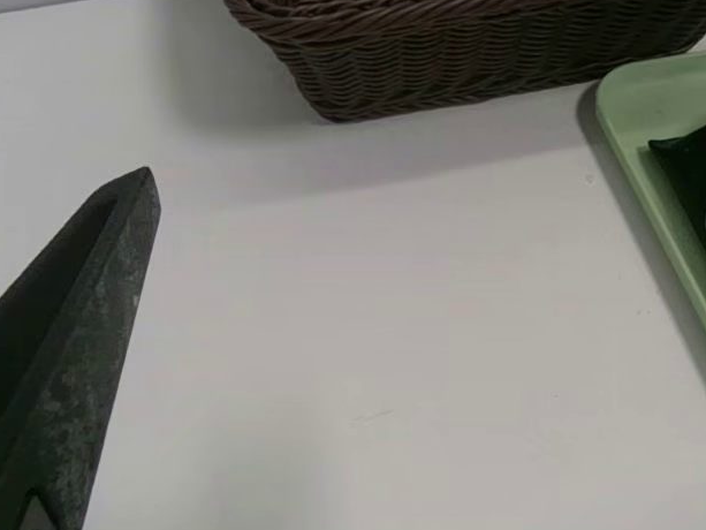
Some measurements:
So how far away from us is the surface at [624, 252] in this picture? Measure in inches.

14.0 inches.

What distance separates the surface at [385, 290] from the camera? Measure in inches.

14.0 inches.

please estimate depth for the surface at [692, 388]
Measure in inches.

12.3 inches.

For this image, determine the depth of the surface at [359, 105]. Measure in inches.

16.0 inches.

